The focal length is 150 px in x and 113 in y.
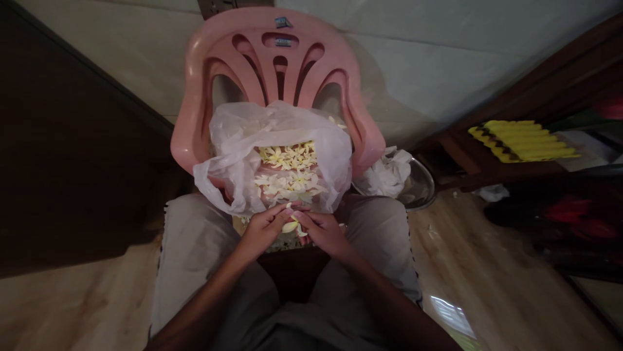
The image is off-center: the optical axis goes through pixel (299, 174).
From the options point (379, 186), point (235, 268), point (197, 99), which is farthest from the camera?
point (379, 186)

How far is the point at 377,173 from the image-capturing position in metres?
0.93

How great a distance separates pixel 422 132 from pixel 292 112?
1.04 meters

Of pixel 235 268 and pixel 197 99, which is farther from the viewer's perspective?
pixel 197 99

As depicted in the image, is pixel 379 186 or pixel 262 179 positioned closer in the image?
pixel 262 179

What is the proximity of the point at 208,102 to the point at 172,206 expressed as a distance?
397 mm

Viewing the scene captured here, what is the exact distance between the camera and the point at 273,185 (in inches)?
17.75

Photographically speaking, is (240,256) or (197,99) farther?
(197,99)

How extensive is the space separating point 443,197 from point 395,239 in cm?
121.0

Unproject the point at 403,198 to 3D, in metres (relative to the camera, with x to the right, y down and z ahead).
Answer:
(0.769, 0.240, 1.138)

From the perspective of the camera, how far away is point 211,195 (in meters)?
0.36

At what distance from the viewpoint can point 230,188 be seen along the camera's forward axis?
0.44m

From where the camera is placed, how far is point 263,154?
543 mm

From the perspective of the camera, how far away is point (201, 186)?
0.35 meters

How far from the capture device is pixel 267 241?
0.26 metres

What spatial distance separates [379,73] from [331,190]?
24.72 inches

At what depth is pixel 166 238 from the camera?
0.32 meters

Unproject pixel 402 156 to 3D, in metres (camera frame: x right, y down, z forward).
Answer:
(0.543, -0.126, 0.810)

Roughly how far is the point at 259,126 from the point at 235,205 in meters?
0.33

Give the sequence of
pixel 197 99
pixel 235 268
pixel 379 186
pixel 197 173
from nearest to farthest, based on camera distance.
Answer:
pixel 235 268 → pixel 197 173 → pixel 197 99 → pixel 379 186

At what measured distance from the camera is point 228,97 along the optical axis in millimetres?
633

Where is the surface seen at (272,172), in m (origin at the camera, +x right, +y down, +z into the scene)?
(-0.091, -0.011, 0.503)

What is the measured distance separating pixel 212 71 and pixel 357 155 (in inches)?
21.05
